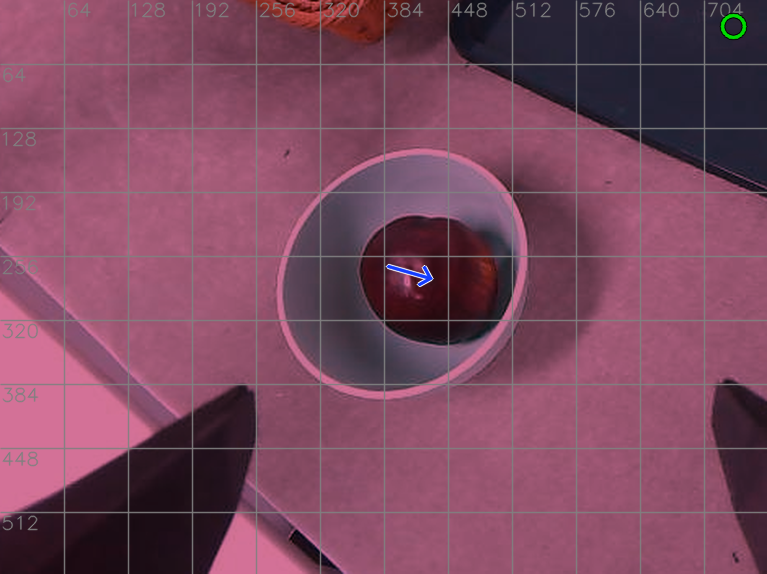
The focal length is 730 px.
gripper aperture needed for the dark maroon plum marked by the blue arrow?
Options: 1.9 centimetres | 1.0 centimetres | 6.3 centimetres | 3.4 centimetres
6.3 centimetres
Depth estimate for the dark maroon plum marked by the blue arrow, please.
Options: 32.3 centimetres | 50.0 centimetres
32.3 centimetres
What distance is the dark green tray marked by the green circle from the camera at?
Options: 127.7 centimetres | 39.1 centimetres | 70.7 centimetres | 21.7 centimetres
39.1 centimetres
